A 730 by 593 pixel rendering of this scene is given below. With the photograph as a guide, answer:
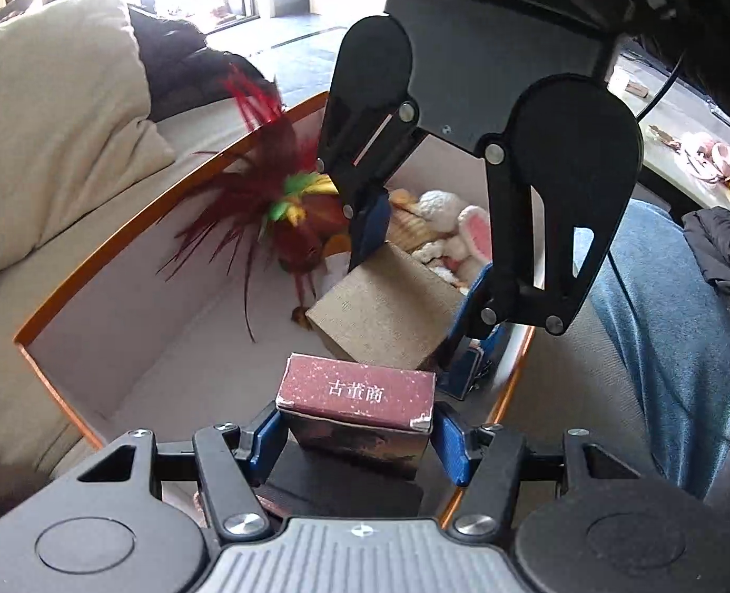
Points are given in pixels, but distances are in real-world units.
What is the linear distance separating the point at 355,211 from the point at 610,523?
145 millimetres

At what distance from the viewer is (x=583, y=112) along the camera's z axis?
0.08 metres

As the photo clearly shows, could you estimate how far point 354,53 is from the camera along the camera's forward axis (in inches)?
4.68

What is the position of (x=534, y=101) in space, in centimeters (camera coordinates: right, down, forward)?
(4.6, -5.4, 9.0)

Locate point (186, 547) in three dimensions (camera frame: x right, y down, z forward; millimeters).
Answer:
(-29, 40, 48)

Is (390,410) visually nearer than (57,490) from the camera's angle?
No

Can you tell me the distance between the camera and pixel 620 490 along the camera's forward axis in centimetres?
6.0

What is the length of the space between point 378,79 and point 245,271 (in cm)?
23.2

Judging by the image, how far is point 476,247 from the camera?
0.823 feet

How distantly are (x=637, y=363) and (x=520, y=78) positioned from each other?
0.862ft

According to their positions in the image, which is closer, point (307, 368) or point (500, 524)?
point (500, 524)

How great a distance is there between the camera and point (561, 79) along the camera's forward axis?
0.08 m

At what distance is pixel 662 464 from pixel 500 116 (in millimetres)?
280

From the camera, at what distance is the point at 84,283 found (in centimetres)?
18.9

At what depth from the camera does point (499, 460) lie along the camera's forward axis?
0.265ft

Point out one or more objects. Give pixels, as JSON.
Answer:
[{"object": "brown box", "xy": [386, 312]}, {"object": "red feathered toy", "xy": [280, 201]}, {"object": "orange-rimmed white storage box", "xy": [59, 386]}]

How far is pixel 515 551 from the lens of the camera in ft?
0.16

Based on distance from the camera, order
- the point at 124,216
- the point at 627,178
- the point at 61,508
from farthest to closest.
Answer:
1. the point at 124,216
2. the point at 627,178
3. the point at 61,508
